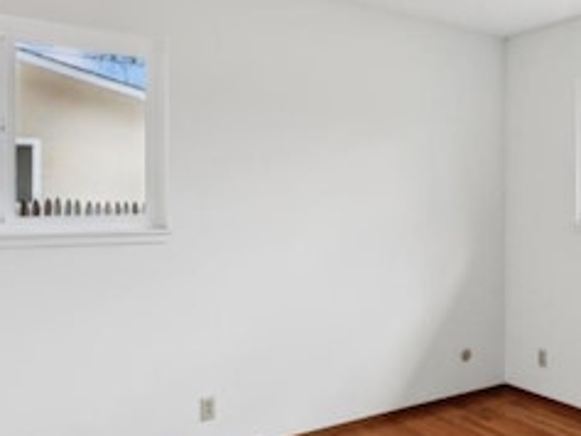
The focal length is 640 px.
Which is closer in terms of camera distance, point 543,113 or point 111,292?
point 111,292

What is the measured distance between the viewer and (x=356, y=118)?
387cm

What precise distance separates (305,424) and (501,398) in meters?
1.40

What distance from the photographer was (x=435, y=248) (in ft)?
13.6

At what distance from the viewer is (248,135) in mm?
3596

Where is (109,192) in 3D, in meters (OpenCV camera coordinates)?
(-0.80, -0.13, 3.41)

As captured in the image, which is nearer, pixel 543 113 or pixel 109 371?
pixel 109 371

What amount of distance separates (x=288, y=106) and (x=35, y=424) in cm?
191

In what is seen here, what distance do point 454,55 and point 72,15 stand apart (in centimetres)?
224

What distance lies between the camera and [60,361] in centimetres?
327

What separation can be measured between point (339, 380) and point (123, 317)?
4.12 feet

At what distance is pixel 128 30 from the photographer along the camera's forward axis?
3365 mm

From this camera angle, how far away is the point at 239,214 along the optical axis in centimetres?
359

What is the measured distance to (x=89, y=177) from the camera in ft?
11.1

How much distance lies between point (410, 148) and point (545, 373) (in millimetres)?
1766

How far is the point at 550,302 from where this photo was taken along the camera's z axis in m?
3.98

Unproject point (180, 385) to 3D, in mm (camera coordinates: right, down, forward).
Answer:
(-489, 835, 3481)

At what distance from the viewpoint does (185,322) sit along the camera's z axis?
137 inches

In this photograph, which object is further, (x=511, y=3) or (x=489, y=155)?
(x=489, y=155)

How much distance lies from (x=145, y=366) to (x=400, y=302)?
1502 mm

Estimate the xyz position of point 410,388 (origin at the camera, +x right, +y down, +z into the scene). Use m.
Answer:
(0.80, 1.10, 4.09)
